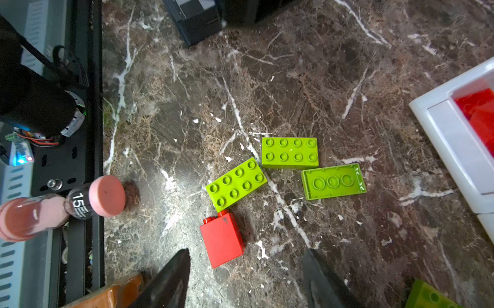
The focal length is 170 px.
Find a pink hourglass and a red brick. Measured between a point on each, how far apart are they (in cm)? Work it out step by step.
Pink hourglass: pixel (67, 208), depth ≈ 17.9 cm
Red brick: pixel (222, 239), depth ≈ 16.8 cm
Gap in the image plane ≈ 16.4 cm
Depth gap = 17.9 - 16.8 = 1.1 cm
Total distance = √(gap in the image plane² + depth gap²) = √(16.4² + 1.1²) = 16.4 cm
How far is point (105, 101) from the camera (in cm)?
25.5
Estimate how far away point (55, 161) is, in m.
0.224
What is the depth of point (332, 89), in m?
0.238
